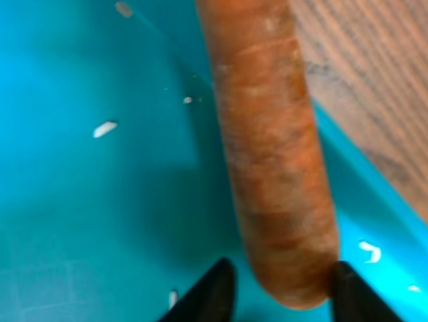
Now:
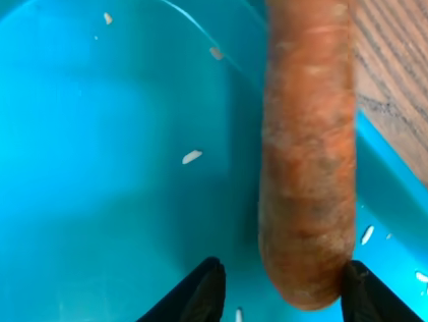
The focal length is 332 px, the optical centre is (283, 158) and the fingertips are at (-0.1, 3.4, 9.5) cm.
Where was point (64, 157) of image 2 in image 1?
out of view
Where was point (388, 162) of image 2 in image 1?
[329, 135]
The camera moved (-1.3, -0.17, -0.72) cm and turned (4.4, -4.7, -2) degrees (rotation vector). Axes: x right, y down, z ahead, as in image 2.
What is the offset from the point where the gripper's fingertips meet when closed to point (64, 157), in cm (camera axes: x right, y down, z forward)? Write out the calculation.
In image 1: out of view, so can't triangulate
Depth ~ 9.4 cm
Right of the camera = (x - centre x) * depth / focal length = (64 - 283) * 9.4 / 332 = -6.2 cm
Down from the camera = (y - centre y) * depth / focal length = (157 - 158) * 9.4 / 332 = 0.0 cm
Offset = (right, down, depth) - fingertips = (-6.2, 0.0, 9.4) - (-0.1, 3.4, 9.5) = (-6.1, -3.4, -0.1) cm
Would the fingertips close on that exact spot? no
